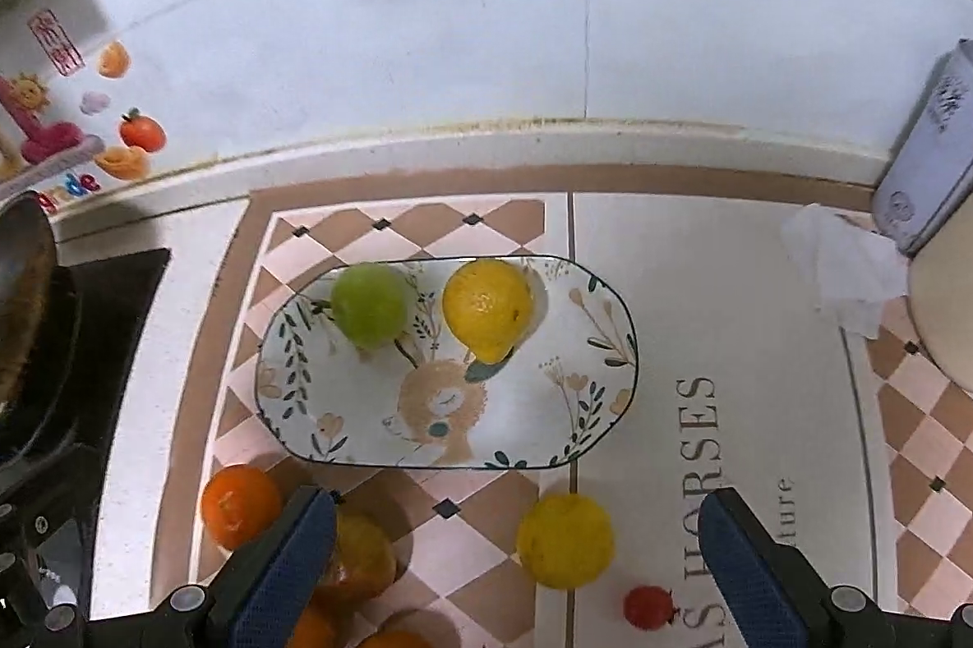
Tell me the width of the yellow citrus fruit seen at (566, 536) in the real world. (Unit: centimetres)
5.5

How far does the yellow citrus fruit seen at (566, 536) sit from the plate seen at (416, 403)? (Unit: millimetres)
144

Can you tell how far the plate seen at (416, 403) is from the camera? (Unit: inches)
13.8

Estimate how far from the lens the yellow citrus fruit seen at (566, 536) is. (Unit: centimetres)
26.8

